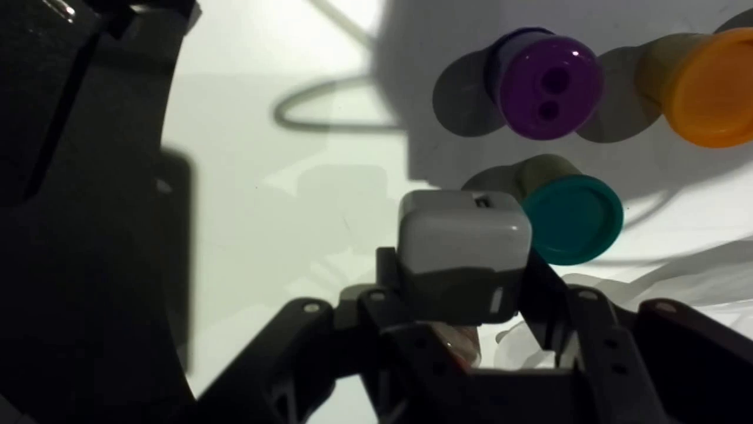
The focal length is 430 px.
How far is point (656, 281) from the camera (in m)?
0.296
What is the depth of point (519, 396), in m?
0.089
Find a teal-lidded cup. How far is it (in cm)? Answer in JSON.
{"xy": [573, 221], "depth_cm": 22.5}
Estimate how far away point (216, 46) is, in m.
0.250
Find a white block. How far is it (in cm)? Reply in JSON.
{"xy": [465, 236], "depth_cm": 14.8}
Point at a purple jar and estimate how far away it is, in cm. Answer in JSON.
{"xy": [550, 89], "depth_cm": 18.5}
